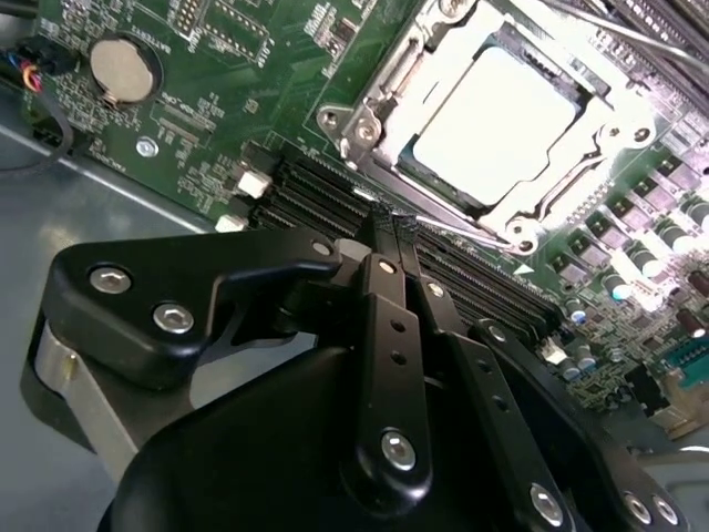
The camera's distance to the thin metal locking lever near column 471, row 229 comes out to 17.5 centimeters.
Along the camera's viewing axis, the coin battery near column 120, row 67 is 14.1 centimeters out.
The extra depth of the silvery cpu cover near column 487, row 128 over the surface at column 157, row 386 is 7.6 centimeters.
